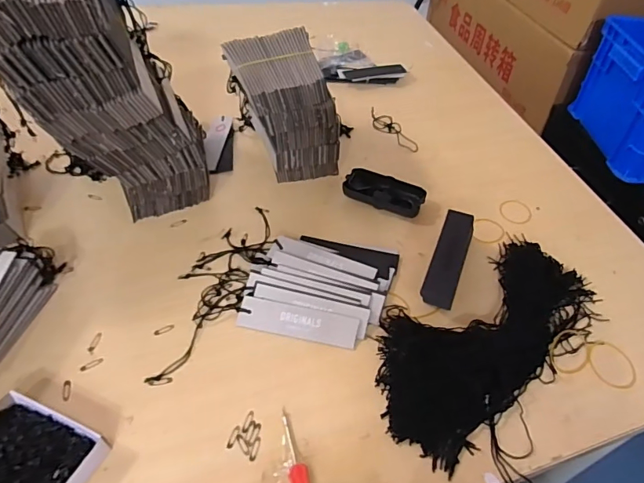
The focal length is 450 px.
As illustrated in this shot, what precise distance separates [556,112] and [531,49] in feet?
0.60

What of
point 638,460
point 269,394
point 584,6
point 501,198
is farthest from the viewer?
point 638,460

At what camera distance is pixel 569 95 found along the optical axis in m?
0.99

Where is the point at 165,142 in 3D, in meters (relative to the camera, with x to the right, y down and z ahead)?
(-0.167, -0.111, 0.508)

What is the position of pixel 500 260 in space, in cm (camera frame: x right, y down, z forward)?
(22.7, 2.3, 54.0)

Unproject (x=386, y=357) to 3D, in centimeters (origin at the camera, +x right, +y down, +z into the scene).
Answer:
(6.8, 11.4, 45.4)

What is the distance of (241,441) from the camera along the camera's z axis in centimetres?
41.7

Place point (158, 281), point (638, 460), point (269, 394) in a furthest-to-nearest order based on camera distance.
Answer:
point (638, 460) → point (158, 281) → point (269, 394)

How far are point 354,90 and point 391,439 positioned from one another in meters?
0.60

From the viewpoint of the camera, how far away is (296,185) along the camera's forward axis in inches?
24.91

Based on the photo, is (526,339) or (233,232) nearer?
(526,339)

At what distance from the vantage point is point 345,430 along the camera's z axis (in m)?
0.42

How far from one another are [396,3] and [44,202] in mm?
932

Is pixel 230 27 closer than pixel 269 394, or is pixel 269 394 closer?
pixel 269 394

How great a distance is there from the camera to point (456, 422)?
16.32 inches

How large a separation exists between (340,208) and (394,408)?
271mm

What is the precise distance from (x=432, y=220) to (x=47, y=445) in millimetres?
452

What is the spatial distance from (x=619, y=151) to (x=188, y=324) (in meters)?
0.84

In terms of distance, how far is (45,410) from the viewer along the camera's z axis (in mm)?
421

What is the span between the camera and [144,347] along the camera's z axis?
475 millimetres

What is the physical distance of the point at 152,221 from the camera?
0.59 meters

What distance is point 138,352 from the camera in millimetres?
472

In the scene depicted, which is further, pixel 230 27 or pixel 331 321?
pixel 230 27
